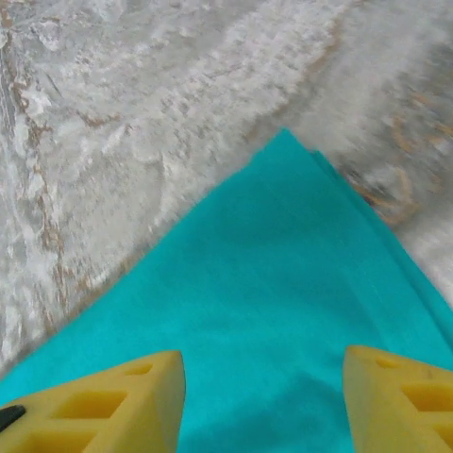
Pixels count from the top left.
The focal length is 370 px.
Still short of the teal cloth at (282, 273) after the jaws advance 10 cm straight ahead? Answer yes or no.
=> No
